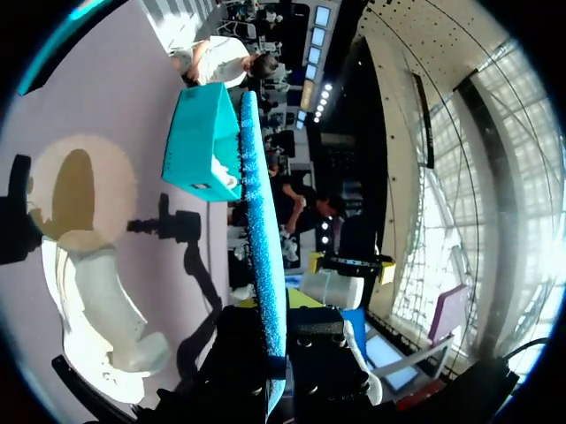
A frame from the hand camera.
Is the gap between the camera and point <188, 297> smaller than 300 mm? Answer: Nope.
Is the gap between the camera and point <225, 202> smaller than 2000 mm? Answer: Yep.
Is the gap between the camera and point <136, 181> smaller than 200 mm? Answer: Nope.
